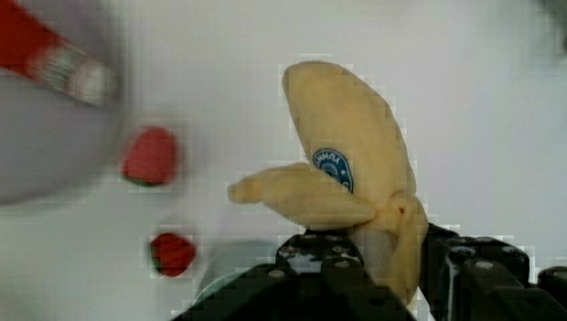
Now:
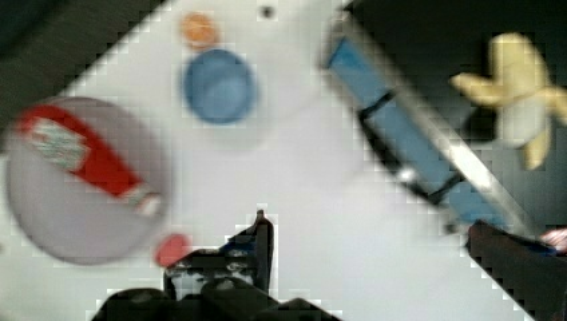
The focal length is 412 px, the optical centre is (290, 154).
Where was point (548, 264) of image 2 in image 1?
on the gripper
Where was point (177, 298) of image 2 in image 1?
on the gripper
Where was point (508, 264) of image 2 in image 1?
on the gripper
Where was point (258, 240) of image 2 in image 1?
on the gripper
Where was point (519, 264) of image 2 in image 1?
on the gripper
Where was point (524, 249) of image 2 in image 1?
on the gripper
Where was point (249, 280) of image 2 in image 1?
on the gripper
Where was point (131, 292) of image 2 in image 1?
on the gripper
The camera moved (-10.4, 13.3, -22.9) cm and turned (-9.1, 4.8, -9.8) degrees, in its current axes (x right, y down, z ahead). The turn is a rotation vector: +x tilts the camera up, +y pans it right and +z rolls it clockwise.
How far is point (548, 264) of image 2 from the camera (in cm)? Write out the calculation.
Match in image 1: it moves with the camera, so can't triangulate
Depth ~ 12.3 cm
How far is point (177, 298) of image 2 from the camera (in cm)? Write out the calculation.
Match in image 1: it moves with the camera, so can't triangulate
Depth ~ 10.3 cm
